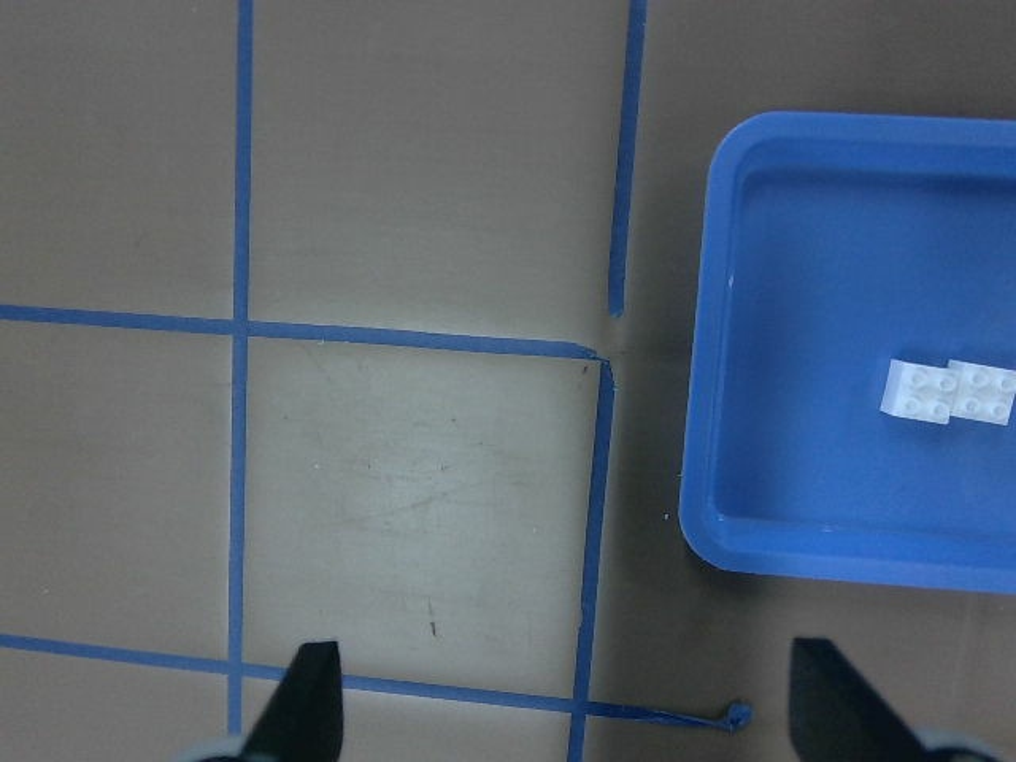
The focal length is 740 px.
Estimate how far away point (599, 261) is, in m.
0.456
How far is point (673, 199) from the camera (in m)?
0.447
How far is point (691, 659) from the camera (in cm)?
48.4
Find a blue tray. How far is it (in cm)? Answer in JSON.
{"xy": [859, 245], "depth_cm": 43.9}
